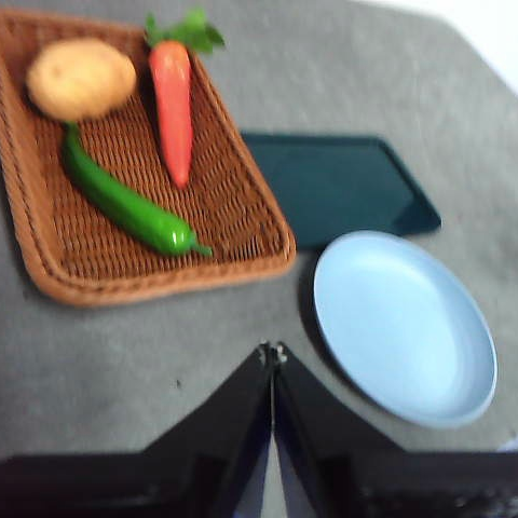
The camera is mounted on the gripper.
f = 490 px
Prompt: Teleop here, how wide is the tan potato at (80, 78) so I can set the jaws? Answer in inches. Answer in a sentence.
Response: The real-world width of the tan potato at (80, 78) is close to 3.6 in.

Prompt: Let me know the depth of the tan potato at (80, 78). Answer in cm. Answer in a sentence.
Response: The camera is separated from the tan potato at (80, 78) by 40.0 cm.

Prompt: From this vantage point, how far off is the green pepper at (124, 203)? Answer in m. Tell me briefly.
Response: The green pepper at (124, 203) sits 0.369 m from the camera.

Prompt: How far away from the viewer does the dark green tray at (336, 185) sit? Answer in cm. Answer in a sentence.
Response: Along the camera's viewing axis, the dark green tray at (336, 185) is 55.3 cm out.

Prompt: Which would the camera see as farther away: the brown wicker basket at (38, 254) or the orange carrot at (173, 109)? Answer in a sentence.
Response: From the camera's viewpoint, the farther of the brown wicker basket at (38, 254) and the orange carrot at (173, 109) is the orange carrot.

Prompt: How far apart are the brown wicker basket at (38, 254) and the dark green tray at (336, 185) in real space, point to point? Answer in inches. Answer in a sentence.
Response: distance from the brown wicker basket at (38, 254) to the dark green tray at (336, 185) is roughly 13.7 in

